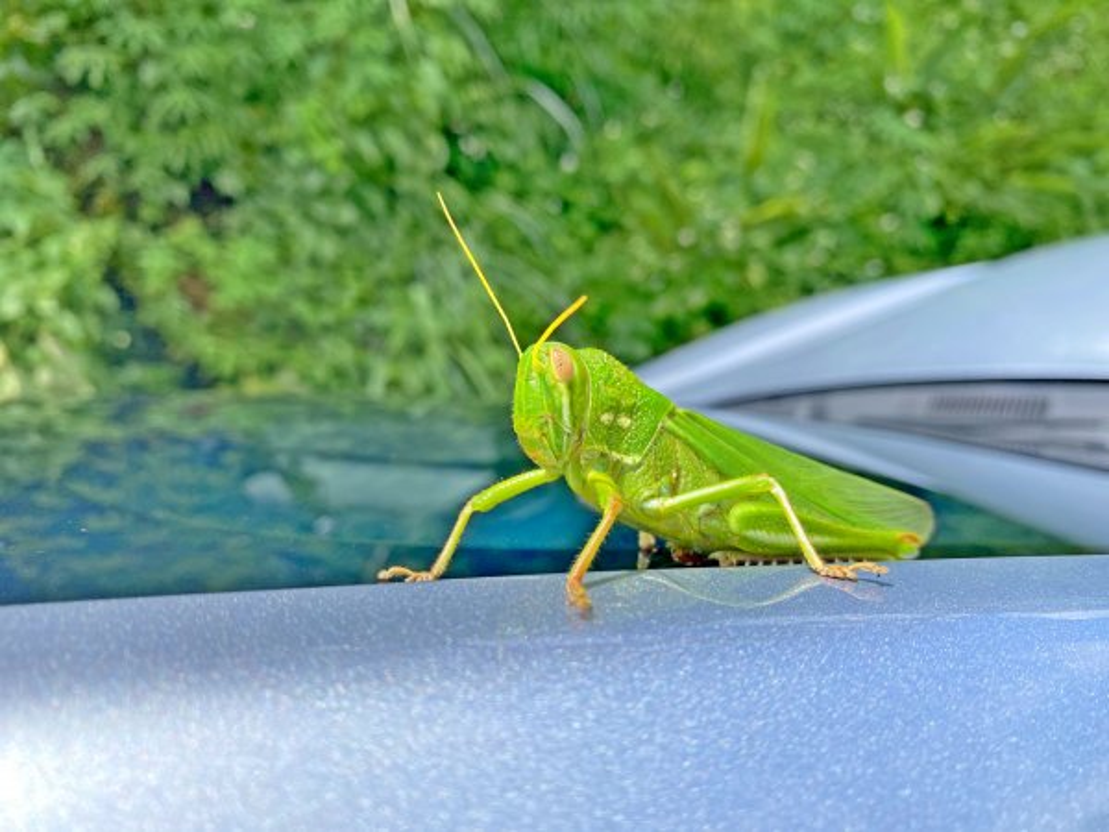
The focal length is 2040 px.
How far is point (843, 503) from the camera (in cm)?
23.5
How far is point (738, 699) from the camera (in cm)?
17.4
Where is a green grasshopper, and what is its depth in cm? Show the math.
Pixel: (677, 472)
Edges: (516, 416), (915, 550)
Size in pixels = √((915 − 516)² + (550 − 416)²) = 421 px
True size ≈ 4.7 cm
Distance = focal length × true size ÷ size in pixels = 2040 × 4.7 ÷ 421 = 22.8 cm
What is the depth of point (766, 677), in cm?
17.6
